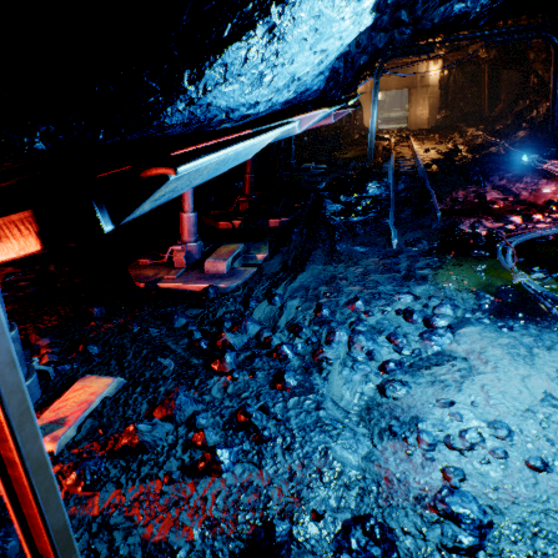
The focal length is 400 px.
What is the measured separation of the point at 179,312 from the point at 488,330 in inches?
132

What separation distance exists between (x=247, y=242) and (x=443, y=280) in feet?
10.3

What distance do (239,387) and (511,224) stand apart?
600 centimetres

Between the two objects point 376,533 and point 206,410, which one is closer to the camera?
point 376,533

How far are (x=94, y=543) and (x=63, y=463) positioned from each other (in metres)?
0.70

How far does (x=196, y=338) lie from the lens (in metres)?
4.28

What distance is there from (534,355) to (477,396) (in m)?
0.87

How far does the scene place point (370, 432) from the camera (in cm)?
309

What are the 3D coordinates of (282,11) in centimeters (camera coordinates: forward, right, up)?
(119, 1, 82)

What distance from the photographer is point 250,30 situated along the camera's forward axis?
1.18m

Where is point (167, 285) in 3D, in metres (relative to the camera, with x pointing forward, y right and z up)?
(5.59, -1.57, -0.08)

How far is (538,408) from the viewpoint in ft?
10.2

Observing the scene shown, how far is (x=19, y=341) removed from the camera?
314 cm

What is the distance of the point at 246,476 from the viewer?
266cm

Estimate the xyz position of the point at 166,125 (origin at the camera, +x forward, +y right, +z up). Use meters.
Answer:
(1.32, -0.38, 0.52)

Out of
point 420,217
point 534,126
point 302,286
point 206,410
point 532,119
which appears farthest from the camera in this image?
point 532,119

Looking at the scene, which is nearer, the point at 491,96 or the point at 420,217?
the point at 420,217

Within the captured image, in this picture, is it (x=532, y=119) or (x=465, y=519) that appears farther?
(x=532, y=119)

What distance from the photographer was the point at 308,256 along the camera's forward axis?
253 inches

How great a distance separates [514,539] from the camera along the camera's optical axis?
2269mm

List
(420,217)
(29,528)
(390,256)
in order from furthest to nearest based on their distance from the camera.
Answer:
1. (420,217)
2. (390,256)
3. (29,528)

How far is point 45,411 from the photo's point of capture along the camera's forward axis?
3.24 metres

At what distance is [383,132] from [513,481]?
77.1ft
